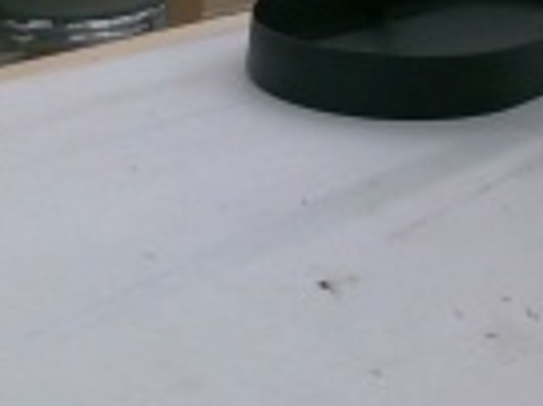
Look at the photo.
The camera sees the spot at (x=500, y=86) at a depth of 39.8 centimeters.
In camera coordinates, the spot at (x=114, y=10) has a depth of 140.0 centimeters.
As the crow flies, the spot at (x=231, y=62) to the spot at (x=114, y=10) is 98.4 centimeters.
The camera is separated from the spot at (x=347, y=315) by 25.1 centimeters.
